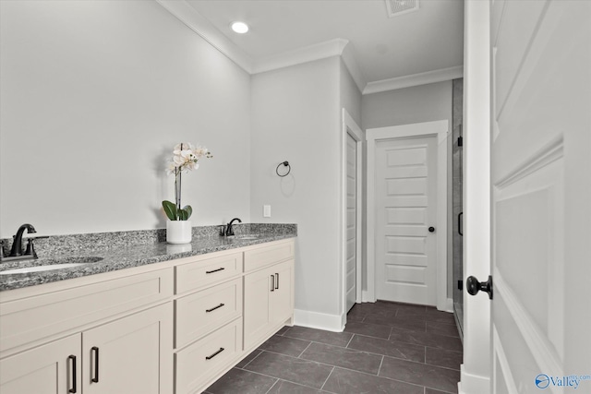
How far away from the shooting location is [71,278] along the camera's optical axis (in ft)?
3.81

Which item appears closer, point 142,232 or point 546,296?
point 546,296

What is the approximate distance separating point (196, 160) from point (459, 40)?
2.62 metres

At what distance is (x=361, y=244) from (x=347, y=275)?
578 mm

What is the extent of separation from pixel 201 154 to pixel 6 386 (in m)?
1.60

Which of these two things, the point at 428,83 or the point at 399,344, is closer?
the point at 399,344

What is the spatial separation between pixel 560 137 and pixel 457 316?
3273 mm

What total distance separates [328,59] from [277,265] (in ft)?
6.58

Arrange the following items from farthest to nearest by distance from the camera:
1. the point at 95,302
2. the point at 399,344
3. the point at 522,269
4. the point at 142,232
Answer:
the point at 399,344
the point at 142,232
the point at 95,302
the point at 522,269

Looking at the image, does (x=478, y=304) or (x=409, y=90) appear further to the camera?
(x=409, y=90)

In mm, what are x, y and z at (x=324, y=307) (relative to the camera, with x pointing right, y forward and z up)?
(276, 2971, -1051)

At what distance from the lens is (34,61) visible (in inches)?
61.8

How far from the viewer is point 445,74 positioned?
11.7 feet

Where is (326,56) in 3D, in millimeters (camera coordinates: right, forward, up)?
(299, 3029, 1357)

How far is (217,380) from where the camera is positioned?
2.05 m

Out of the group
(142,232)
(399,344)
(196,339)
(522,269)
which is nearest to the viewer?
(522,269)

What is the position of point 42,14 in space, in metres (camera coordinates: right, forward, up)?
(-1.30, 1.60, 0.93)

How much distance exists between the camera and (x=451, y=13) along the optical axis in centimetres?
253

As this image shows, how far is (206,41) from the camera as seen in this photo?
2725 millimetres

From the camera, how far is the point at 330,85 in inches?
119

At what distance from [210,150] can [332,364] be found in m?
1.99

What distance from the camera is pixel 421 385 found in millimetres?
2016

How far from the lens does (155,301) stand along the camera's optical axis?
1.51 m
